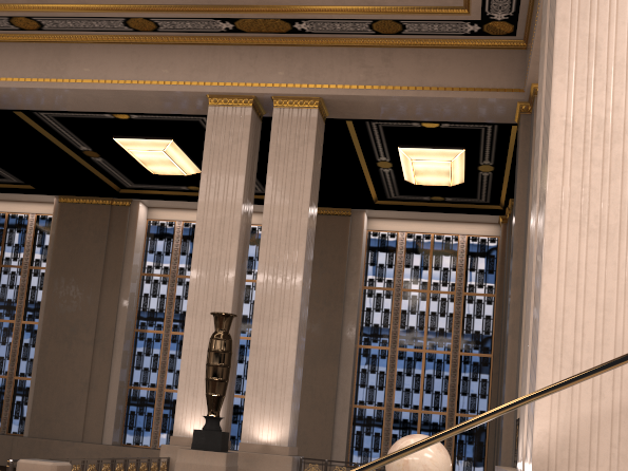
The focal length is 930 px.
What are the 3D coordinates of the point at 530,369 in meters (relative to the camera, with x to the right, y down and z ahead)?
(1.72, 1.06, 7.34)

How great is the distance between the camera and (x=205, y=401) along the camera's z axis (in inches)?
534

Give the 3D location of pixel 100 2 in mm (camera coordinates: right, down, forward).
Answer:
(-3157, -3427, 14003)

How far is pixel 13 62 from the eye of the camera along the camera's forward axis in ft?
49.6

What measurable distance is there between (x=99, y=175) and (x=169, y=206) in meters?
2.20

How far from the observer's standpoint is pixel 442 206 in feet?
66.7

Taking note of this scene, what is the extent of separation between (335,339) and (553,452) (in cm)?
1377

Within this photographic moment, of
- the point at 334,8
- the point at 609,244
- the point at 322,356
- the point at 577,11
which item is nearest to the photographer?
the point at 609,244

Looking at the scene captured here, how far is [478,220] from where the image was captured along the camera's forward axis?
2079 cm

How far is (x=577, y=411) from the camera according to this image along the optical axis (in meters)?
6.57

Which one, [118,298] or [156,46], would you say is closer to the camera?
[156,46]

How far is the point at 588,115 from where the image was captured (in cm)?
705

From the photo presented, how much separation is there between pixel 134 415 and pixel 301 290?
29.9 ft

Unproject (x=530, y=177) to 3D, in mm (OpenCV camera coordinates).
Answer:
(2966, -778, 12890)

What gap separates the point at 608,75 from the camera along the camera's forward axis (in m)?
7.09

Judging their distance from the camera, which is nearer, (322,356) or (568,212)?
(568,212)

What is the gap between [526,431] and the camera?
7593 mm

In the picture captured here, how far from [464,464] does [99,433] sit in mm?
8137

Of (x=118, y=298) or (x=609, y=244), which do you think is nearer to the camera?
(x=609, y=244)

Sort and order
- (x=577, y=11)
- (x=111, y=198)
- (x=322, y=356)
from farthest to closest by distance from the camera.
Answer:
(x=111, y=198), (x=322, y=356), (x=577, y=11)

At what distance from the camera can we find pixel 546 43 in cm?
833

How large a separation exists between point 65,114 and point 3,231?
7222 mm

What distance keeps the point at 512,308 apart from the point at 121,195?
11.3 metres
